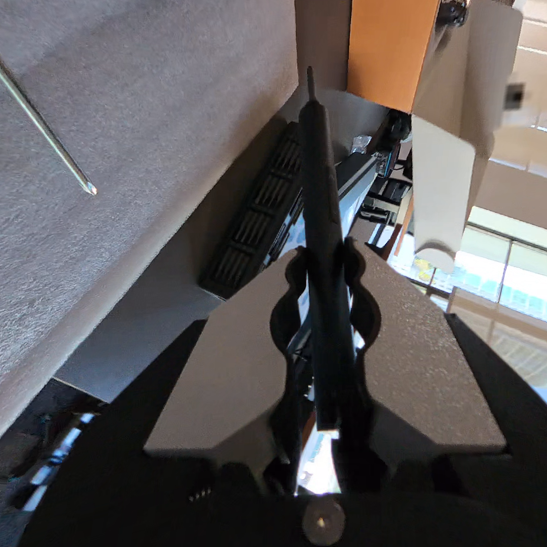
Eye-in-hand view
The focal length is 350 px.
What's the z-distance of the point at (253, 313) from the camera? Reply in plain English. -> Looks like 3.9 inches.
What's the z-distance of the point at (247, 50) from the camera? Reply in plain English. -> Looks like 9.1 inches.
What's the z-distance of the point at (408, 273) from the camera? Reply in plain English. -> Looks like 157.9 inches.
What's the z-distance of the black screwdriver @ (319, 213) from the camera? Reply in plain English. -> Looks like 5.8 inches.
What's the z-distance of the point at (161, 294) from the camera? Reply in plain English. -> Looks like 10.0 inches.
